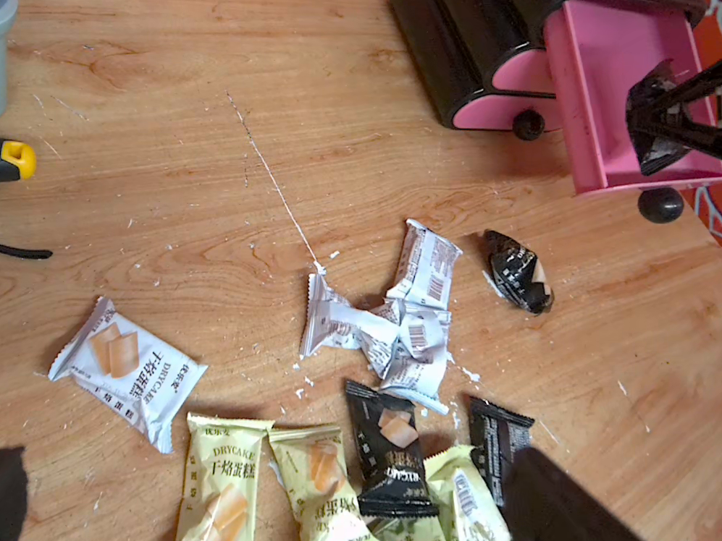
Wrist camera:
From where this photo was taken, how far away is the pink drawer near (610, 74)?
I'd estimate 46.5 cm.

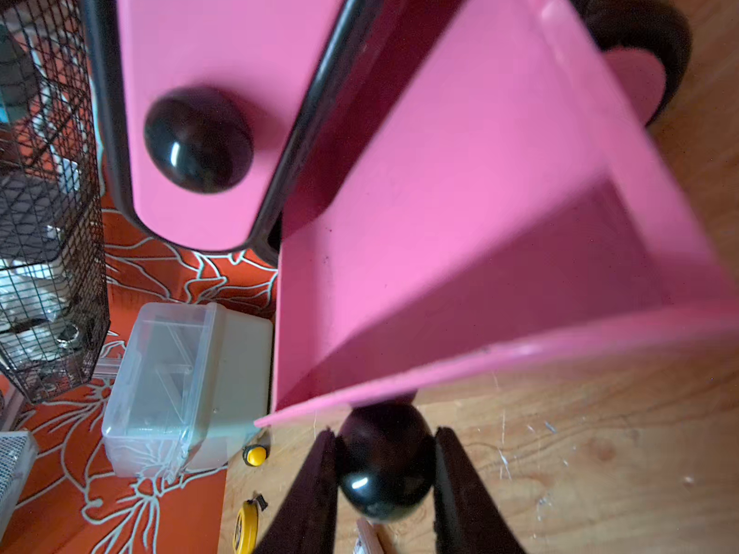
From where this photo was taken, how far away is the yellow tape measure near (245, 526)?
I'd estimate 46.7 cm.

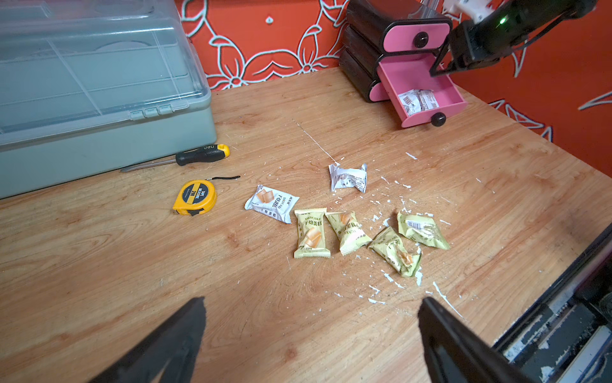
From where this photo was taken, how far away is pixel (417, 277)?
I'd estimate 31.7 cm.

